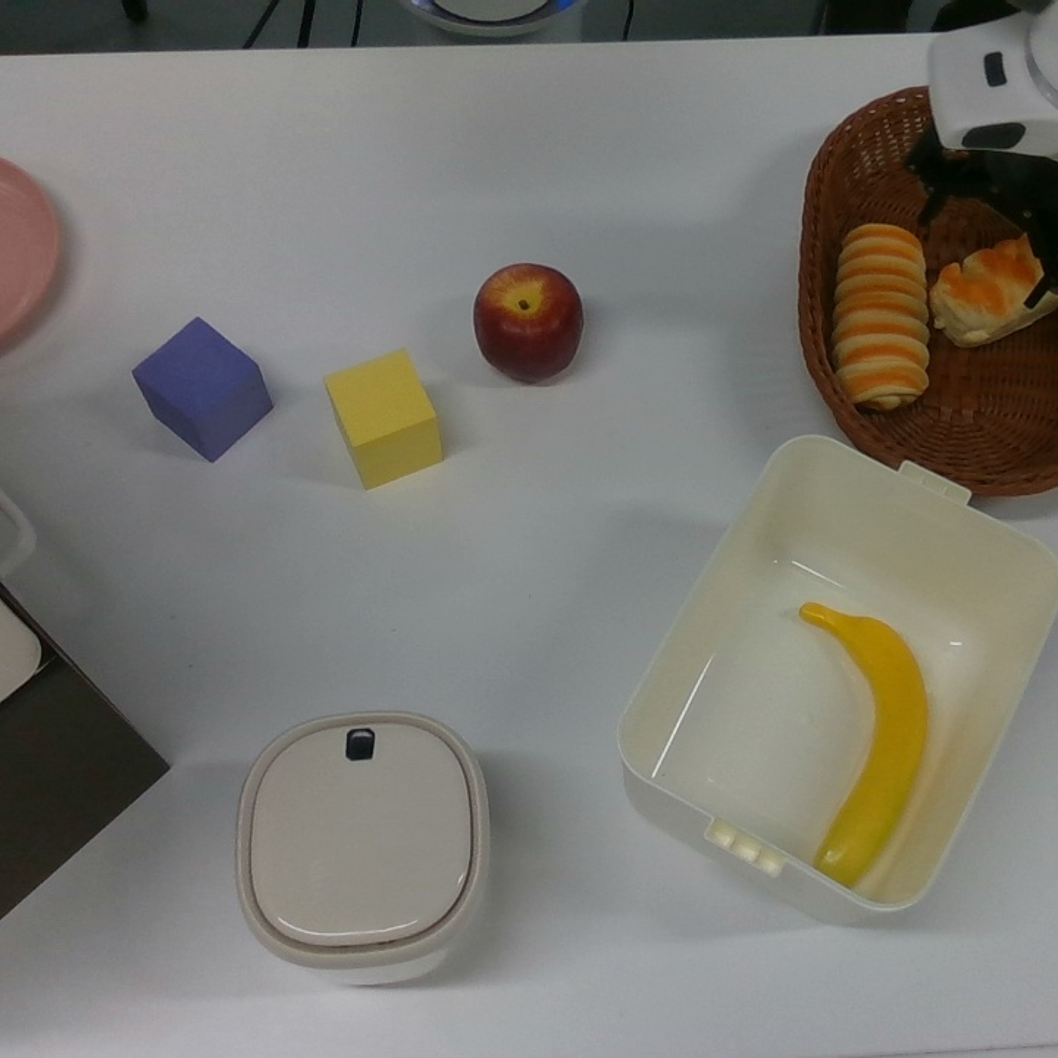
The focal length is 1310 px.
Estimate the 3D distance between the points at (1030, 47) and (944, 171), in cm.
16.9
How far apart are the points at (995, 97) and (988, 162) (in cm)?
8.4
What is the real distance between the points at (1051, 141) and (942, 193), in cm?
15.3
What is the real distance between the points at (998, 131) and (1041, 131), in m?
0.023
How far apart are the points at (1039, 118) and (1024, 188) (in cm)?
7.7
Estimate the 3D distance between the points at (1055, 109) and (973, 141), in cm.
4.6
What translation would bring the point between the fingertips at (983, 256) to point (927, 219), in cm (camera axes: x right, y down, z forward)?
-4.0, -2.4, -0.5
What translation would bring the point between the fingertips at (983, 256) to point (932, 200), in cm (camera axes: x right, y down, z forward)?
-4.2, -3.3, -2.2
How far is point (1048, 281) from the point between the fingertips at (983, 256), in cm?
6.0
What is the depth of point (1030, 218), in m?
0.823
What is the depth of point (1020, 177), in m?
0.777
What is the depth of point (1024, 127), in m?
0.717
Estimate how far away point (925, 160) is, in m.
0.865
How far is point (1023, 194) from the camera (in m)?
0.786
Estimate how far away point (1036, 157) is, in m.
0.755
